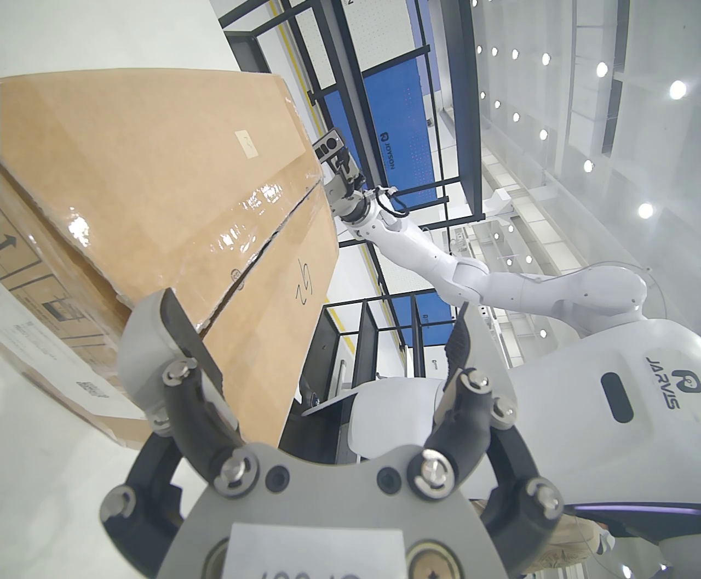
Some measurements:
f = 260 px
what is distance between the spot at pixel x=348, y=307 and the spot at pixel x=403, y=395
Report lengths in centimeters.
~208.2 cm
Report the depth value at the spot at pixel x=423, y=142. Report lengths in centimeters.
The camera is 264.1 cm from the spot at pixel x=423, y=142.
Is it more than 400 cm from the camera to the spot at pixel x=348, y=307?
no
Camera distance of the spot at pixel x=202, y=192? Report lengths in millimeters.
About 142 mm.
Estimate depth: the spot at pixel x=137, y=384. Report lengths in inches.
It's 3.0 in away.
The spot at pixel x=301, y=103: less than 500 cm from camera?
yes
